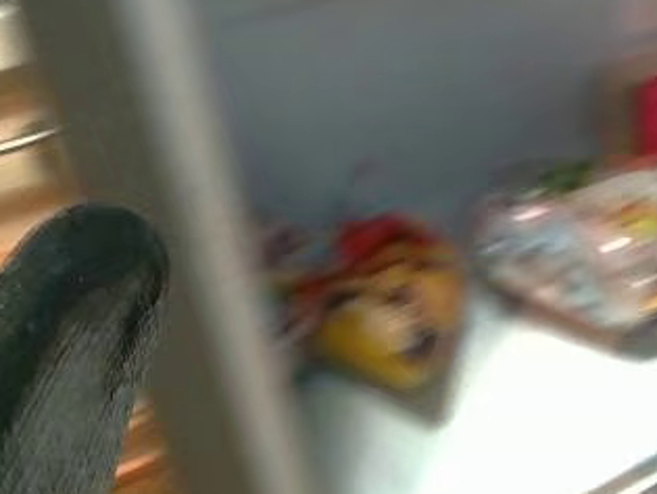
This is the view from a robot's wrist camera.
Question: How long would a straight line from the red-yellow packet located at 376,303 to pixel 192,301 be?
Answer: ~0.144 m

Question: Give me the range from the camera to pixel 111,19.
Answer: Around 0.171 m.

Question: Check whether pixel 192,301 lies at a greater depth than pixel 487,436.
Answer: No

Question: The red-yellow packet located at 376,303 or pixel 245,476, which one's closer?
Answer: The nearer one is pixel 245,476.

